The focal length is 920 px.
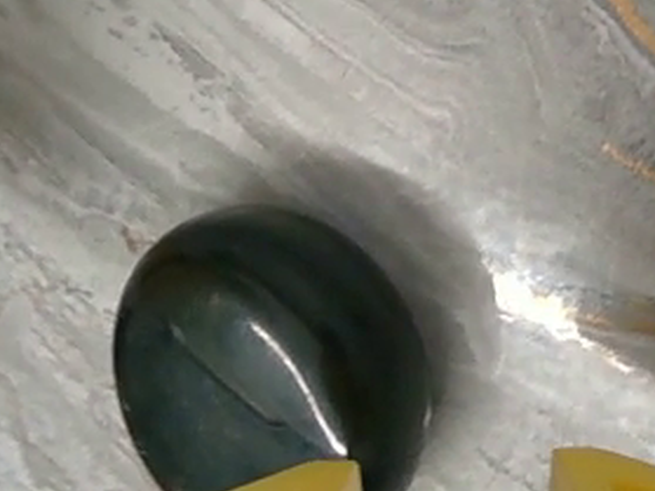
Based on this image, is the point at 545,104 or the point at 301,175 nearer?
the point at 545,104

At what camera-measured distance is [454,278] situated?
0.123 metres

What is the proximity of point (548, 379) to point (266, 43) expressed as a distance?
0.198ft

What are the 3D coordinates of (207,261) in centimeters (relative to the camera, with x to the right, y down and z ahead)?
(-1.6, 0.2, 12.5)

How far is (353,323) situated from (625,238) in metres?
0.036

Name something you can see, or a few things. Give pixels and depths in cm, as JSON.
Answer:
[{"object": "closed charging case", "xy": [273, 360], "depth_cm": 12.0}]

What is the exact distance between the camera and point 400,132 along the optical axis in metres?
0.122

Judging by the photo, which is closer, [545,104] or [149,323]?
[545,104]

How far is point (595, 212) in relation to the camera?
108 millimetres

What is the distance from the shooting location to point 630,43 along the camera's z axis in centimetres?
10.0

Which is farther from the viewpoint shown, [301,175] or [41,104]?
[41,104]

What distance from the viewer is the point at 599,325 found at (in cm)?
11.2

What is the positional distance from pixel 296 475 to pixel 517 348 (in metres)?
0.042

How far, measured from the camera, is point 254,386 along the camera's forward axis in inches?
4.81

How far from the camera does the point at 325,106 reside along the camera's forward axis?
127 millimetres

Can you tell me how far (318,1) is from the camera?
12.3 cm

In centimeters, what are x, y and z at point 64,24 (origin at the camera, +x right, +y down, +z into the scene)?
(-4.3, -3.7, 15.4)

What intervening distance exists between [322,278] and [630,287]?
39mm
